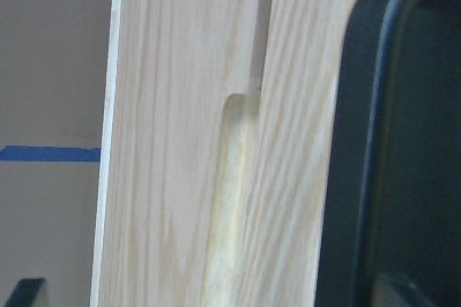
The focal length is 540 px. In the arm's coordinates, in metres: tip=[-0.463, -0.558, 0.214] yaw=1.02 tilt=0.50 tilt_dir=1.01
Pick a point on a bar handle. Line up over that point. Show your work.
Bar handle: pixel (341, 233)
Where the gripper would land: (35, 162)
Gap right in the image ≈ 0.023 m
Gap up in the image ≈ 0.022 m, after correcting for the viewing angle (in raw pixels, the point is below the landing spot)
Image right, in the arm's axes = (cos(yaw), sin(yaw)) = (cos(1.02), sin(1.02)) = (0.523, 0.852)
Image up, in the arm's axes = (-sin(yaw), cos(yaw)) = (-0.852, 0.523)
Move = gap right × image right + gap up × image up = 0.023 × (0.523, 0.852) + 0.022 × (-0.852, 0.523) = (-0.007, 0.031) m
Goal = tip + move = (-0.463, -0.558) + (-0.007, 0.031) = (-0.470, -0.527) m
Distance to move = √((-0.007)² + 0.031²) = 0.032 m
Already lined up (within 0.02 m)? 0.032 ≥ 0.02, so no
